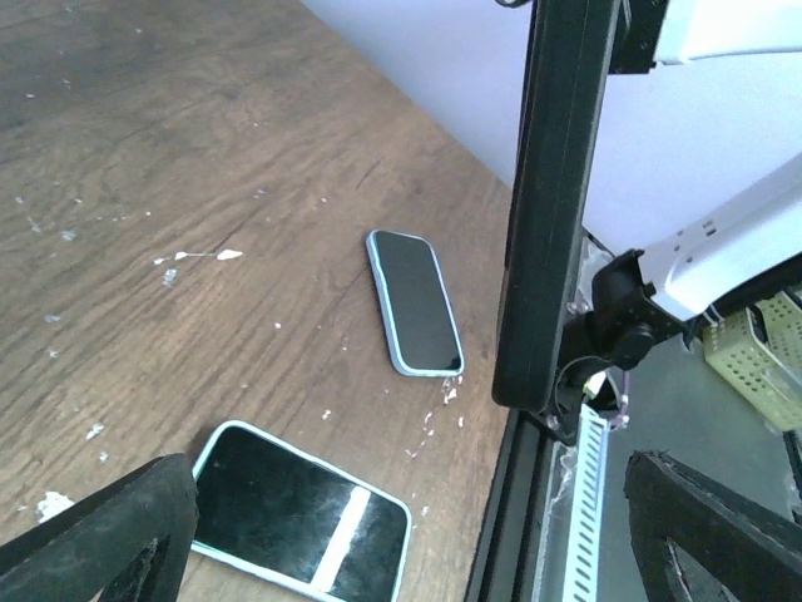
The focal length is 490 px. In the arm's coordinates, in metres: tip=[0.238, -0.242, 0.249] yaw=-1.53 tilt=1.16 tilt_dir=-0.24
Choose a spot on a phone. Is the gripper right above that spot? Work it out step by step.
Phone: at (417, 305)
Going straight down, the gripper lands: below the image
Error right in the image ≈ 0.154 m
Error up in the image ≈ 0.249 m
Image right, in the arm's axes = (cos(yaw), sin(yaw)) = (cos(-1.53), sin(-1.53)) = (0.041, -0.999)
Image up, in the arm's axes = (-sin(yaw), cos(yaw)) = (0.999, 0.041)
Move = error right * image right + error up * image up = 0.154 * (0.041, -0.999) + 0.249 * (0.999, 0.041) = (0.255, -0.144) m
Target = tip + move = (0.238, -0.242) + (0.255, -0.144) = (0.493, -0.386) m
Distance to move = sqrt(0.255^2 + (-0.144)^2) = 0.293 m
Lined up (within 0.02 m)? 0.293 >= 0.02, so no
